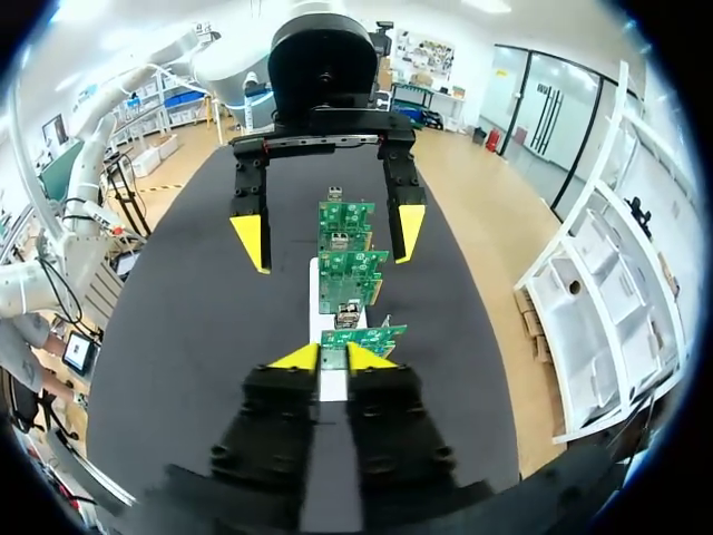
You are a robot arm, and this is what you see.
From this vantage point, how far off is the surface at (397, 107)? Answer: 3.0 m.
I want to know how far the surface at (224, 201) is from the camera. Answer: 0.5 m.
From where the camera stands, is the surface at (466, 128) or the surface at (164, 311) closer? Answer: The surface at (164, 311).
Say the depth of the surface at (507, 185). Answer: 2.3 m.
Depth to the surface at (490, 178), please. Answer: 2.4 m.
